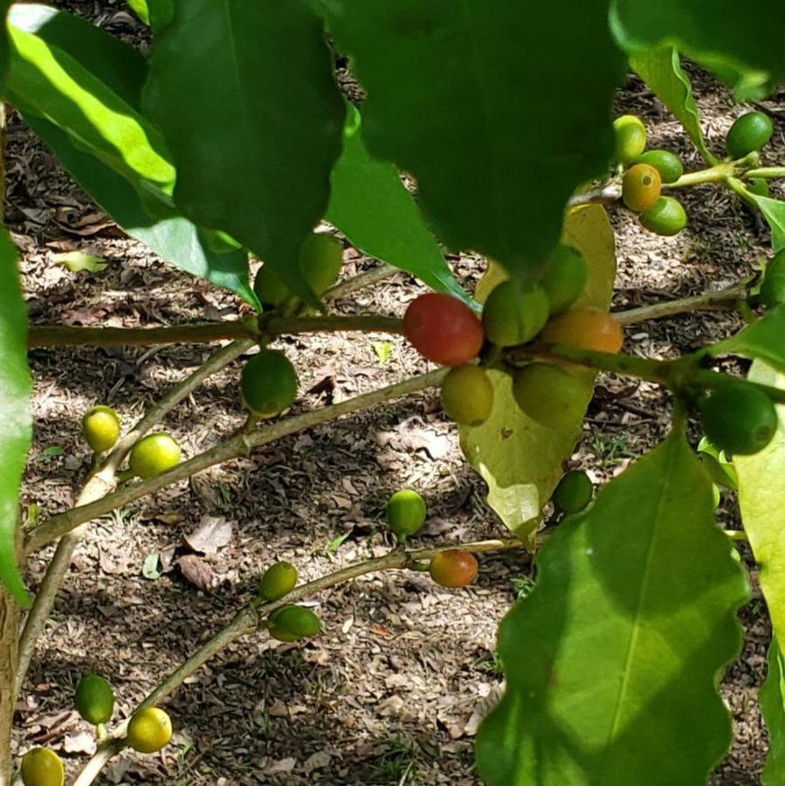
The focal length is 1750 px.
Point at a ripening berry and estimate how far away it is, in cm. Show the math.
Location: (443, 329)
Edge pixels: (409, 306), (478, 352)
Apparent size = √((478 - 409)² + (352 - 306)²) = 83 px
Real size ≈ 1.5 cm
Depth = focal length · real size / apparent size = 1750 · 1.5 / 83 = 31.6 cm
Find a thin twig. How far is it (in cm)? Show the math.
Location: (220, 456)
Edge pixels: (24, 543), (440, 368)
Apparent size = √((440 - 24)² + (543 - 368)²) = 451 px
Real size ≈ 11.1 cm
Depth = focal length · real size / apparent size = 1750 · 11.1 / 451 = 43.1 cm
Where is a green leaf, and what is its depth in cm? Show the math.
Location: (511, 430)
Edge pixels: (500, 516), (597, 204)
Apparent size = √((597 - 500)² + (516 - 204)²) = 327 px
Real size ≈ 8.2 cm
Depth = focal length · real size / apparent size = 1750 · 8.2 / 327 = 43.9 cm
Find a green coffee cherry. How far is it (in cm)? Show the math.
Location: (738, 418)
Edge pixels: (700, 399), (774, 435)
Apparent size = √((774 - 700)² + (435 - 399)²) = 82 px
Real size ≈ 1.5 cm
Depth = focal length · real size / apparent size = 1750 · 1.5 / 82 = 32.0 cm
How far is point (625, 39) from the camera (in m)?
0.27
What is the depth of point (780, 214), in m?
0.48
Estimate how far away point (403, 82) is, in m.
0.28
